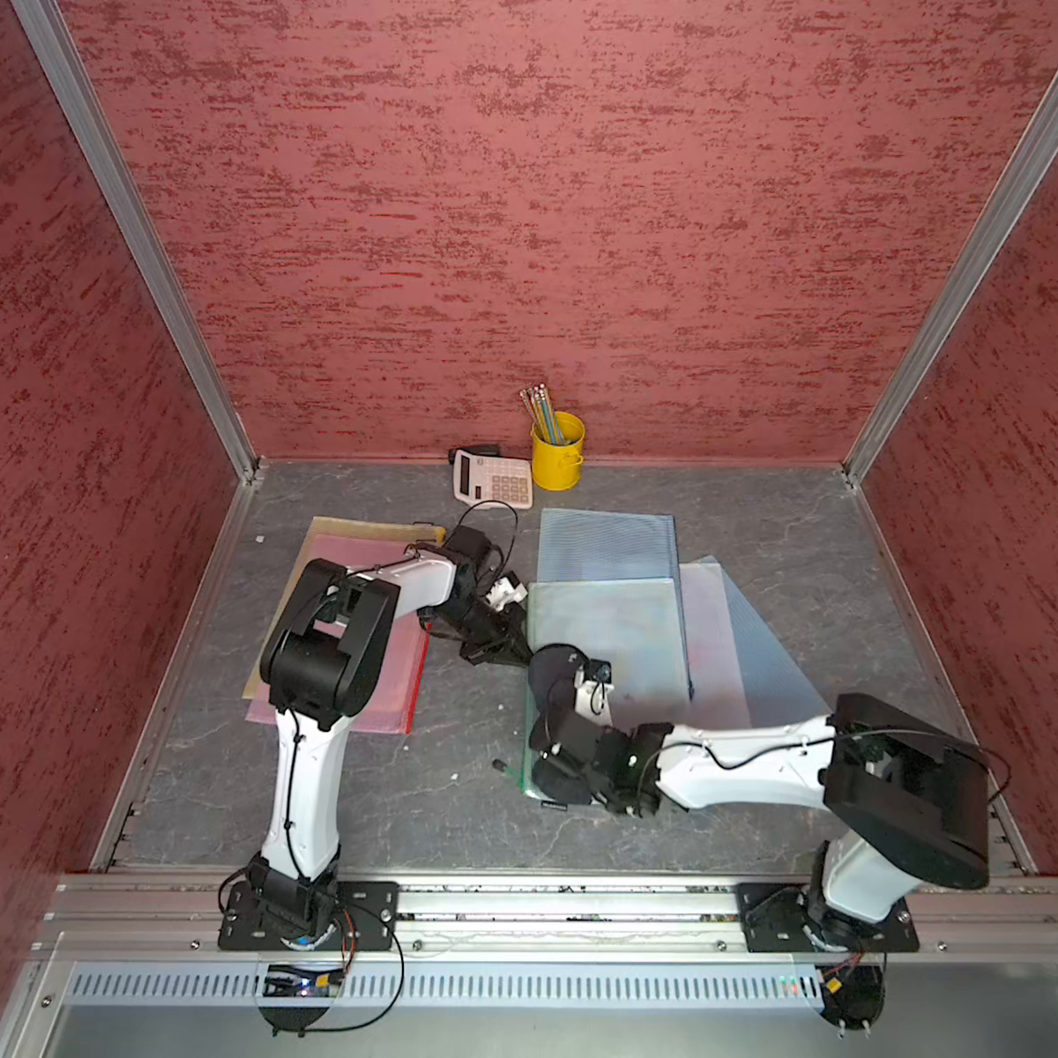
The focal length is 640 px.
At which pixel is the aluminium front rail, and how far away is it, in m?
(460, 923), 0.765 m
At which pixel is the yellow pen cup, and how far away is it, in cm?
(557, 456), 113.6 cm
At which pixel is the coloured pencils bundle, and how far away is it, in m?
(535, 400), 1.098 m
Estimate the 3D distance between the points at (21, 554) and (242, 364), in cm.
49.8
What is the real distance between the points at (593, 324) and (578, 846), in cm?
75.9
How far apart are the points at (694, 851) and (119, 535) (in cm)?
87.4
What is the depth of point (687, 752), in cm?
59.2
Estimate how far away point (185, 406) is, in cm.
106.7
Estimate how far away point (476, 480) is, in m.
1.17
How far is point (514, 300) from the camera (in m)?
0.99
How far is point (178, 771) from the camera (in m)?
0.86
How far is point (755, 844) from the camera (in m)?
0.81
